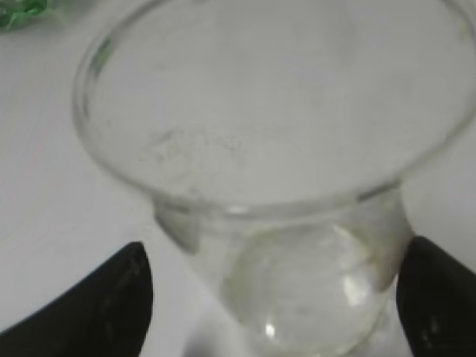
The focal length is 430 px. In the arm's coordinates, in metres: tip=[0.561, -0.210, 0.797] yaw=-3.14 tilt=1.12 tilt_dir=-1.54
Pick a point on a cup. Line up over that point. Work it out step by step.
Cup: pixel (287, 185)
Spot straight below the gripper: (280, 317)
Offset right in the image ≈ 0.004 m
Offset up in the image ≈ 0.055 m
Image right, in the arm's axes = (cos(yaw), sin(yaw)) = (cos(-3.14), sin(-3.14)) = (-1.000, -0.002)
Image up, in the arm's axes = (-sin(yaw), cos(yaw)) = (0.002, -1.000)
Move = offset right × image right + offset up × image up = 0.004 × (-1.000, -0.002) + 0.055 × (0.002, -1.000) = (-0.004, -0.055) m
New position = tip + move = (0.561, -0.210) + (-0.004, -0.055) = (0.557, -0.265) m
Length of the move = √((-0.004)² + (-0.055)²) = 0.055 m
Lined up already (within 0.02 m)? 0.055 ≥ 0.02, so no
